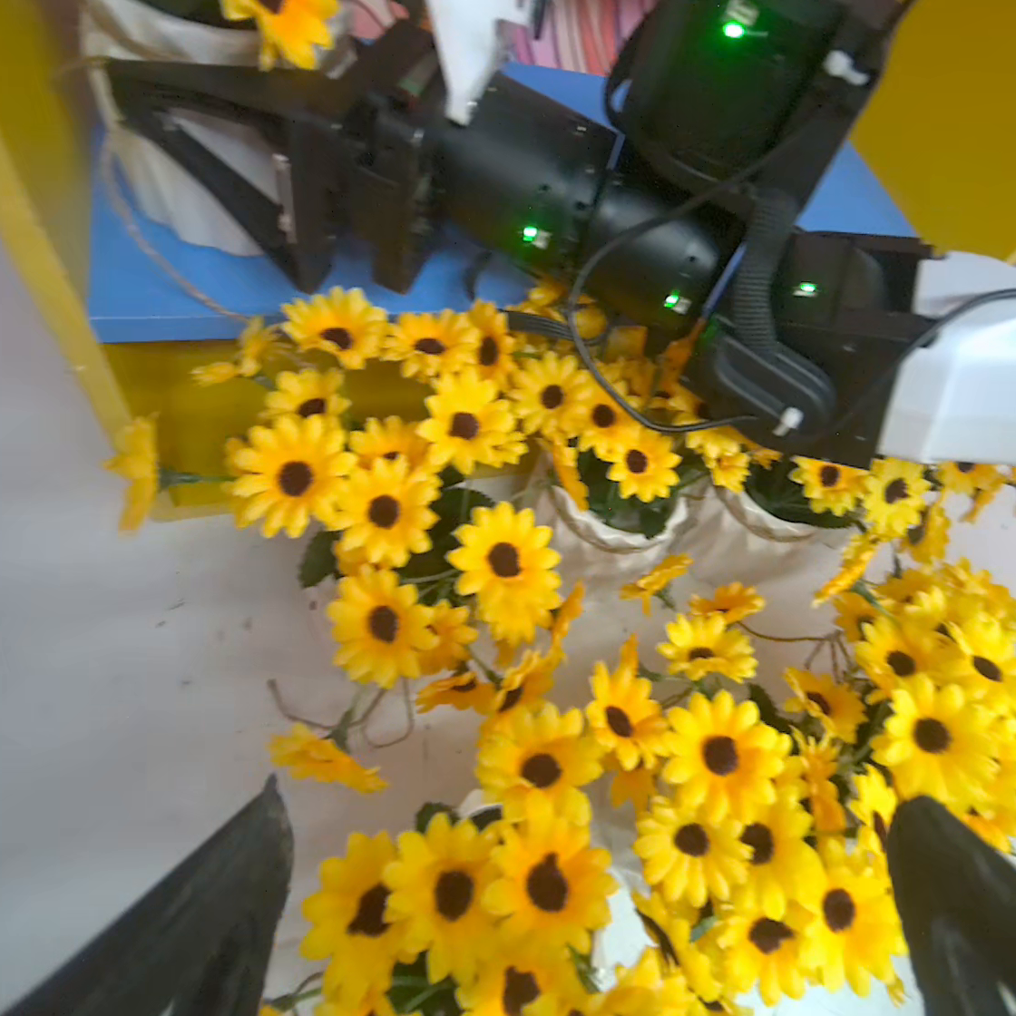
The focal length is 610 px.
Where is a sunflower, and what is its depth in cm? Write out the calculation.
Location: (295, 461)
Endpoints: (290, 417), (290, 535)
Size in the image = 535 − 417 = 118 px
Real size ≈ 3.5 cm
Depth = focal length × real size ÷ size in the image = 610 × 3.5 ÷ 118 = 18.1 cm
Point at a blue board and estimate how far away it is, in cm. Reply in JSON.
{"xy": [138, 306], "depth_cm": 22.3}
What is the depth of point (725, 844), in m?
0.190
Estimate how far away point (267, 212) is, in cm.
21.2
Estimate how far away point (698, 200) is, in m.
0.206
